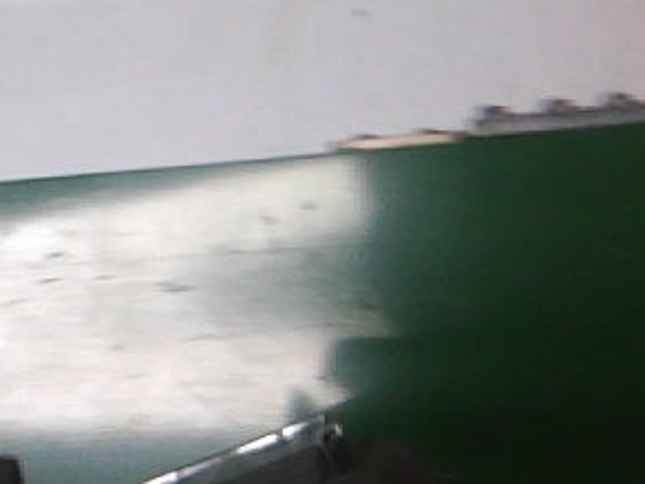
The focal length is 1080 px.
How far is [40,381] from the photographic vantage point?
0.261 metres

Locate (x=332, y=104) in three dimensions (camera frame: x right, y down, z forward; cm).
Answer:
(0.3, -4.2, 33.1)

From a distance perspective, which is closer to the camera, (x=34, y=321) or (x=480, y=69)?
(x=34, y=321)

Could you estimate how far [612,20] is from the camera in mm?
326

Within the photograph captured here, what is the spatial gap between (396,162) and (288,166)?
26 millimetres

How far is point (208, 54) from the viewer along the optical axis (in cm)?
33.7

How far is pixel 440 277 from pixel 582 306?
0.103 feet

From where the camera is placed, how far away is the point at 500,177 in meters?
0.257

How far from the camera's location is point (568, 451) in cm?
24.9

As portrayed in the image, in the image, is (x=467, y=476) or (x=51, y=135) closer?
(x=467, y=476)

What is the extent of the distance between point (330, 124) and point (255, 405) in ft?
0.349

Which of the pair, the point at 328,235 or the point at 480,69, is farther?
the point at 480,69

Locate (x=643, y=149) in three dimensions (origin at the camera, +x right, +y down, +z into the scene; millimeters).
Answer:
(71, -21, 254)

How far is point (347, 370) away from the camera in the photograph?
0.837 feet

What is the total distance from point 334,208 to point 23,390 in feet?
0.291

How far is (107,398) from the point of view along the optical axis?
0.259m

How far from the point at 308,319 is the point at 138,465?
0.054 metres

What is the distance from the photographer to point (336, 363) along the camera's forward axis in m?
0.256

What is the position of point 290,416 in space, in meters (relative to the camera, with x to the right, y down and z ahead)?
(-0.008, 0.041, 0.255)

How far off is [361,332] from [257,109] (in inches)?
4.06

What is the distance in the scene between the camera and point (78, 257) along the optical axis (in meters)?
0.263
